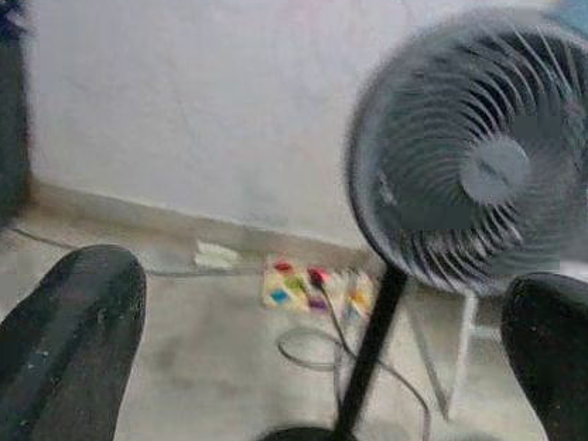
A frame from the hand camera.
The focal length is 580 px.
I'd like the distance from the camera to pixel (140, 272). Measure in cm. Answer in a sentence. In this image, the depth of pixel (140, 272) is roughly 9.7 centimetres.
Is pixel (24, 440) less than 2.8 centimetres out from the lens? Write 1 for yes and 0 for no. 0
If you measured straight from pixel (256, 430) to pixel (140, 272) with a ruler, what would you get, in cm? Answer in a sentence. distance from pixel (256, 430) to pixel (140, 272) is roughly 100.6 centimetres
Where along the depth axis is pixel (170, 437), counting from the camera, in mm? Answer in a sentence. The distance between the lens and pixel (170, 437) is 982 millimetres.
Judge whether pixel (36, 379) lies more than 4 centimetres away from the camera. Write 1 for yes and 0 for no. 1
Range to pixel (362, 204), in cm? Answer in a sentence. In camera coordinates, pixel (362, 204) has a depth of 54.5 centimetres.
